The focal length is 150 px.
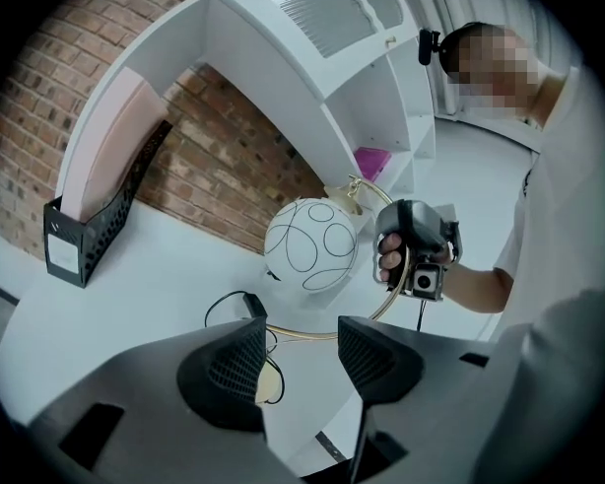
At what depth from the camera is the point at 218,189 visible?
48.3 cm

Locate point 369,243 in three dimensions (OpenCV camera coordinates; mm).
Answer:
(363, 10, 759)

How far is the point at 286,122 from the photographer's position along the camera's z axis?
0.36m

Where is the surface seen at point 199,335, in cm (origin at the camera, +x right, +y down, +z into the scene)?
(-5.0, 4.6, 5.7)

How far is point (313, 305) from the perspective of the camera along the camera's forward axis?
0.77 metres

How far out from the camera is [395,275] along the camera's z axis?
0.15m

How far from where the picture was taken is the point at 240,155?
0.47m

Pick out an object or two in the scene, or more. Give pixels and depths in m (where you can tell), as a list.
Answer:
- black cord (239,292)
- globe (310,245): 0.164 m

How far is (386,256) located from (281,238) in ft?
0.39

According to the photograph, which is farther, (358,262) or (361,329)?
(358,262)

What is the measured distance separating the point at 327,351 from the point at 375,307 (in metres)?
0.39

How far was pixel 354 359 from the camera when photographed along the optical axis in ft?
0.23

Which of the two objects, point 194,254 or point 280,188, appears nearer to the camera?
point 194,254

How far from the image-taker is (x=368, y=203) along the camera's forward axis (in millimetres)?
504

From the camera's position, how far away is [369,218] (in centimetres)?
54.8

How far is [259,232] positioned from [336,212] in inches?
22.00

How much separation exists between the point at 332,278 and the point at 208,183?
1.712 feet

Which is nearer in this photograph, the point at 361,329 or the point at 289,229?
the point at 361,329
